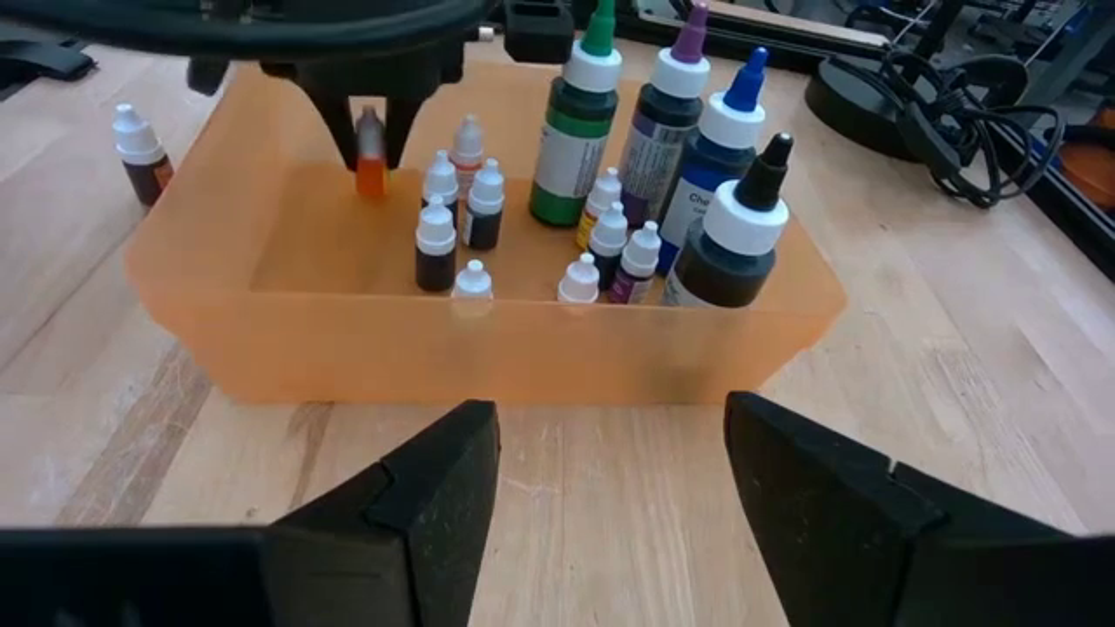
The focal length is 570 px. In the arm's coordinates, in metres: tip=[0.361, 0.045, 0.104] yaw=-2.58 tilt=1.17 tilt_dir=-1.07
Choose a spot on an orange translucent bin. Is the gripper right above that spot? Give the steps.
Orange translucent bin: at (263, 331)
Spot straight below the gripper: (541, 609)
Offset right in the picture ~ -0.100 m
Offset up in the picture ~ 0.061 m
Picture right, in the arm's axes = (cos(yaw), sin(yaw)) = (cos(-2.58), sin(-2.58)) = (-0.846, -0.533)
Picture up, in the arm's axes = (-sin(yaw), cos(yaw)) = (0.533, -0.846)
Move = offset right * picture right + offset up * picture up = -0.100 * (-0.846, -0.533) + 0.061 * (0.533, -0.846) = (0.117, 0.002) m
New position = tip + move = (0.361, 0.045) + (0.117, 0.002) = (0.478, 0.047) m
Distance to move = sqrt(0.117**2 + 0.002**2) = 0.117 m
Lined up (within 0.02 m)? 0.117 >= 0.02, so no
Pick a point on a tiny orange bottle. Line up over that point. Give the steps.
Tiny orange bottle: at (370, 173)
Spot straight below the gripper: (541, 609)
Offset right in the picture ~ -0.099 m
Offset up in the picture ~ 0.197 m
Picture right, in the arm's axes = (cos(yaw), sin(yaw)) = (cos(-2.58), sin(-2.58)) = (-0.846, -0.533)
Picture up, in the arm's axes = (-sin(yaw), cos(yaw)) = (0.533, -0.846)
Move = offset right * picture right + offset up * picture up = -0.099 * (-0.846, -0.533) + 0.197 * (0.533, -0.846) = (0.189, -0.114) m
New position = tip + move = (0.361, 0.045) + (0.189, -0.114) = (0.550, -0.069) m
Distance to move = sqrt(0.189**2 + (-0.114)**2) = 0.221 m
Lined up before moving (within 0.02 m)? 0.221 >= 0.02, so no
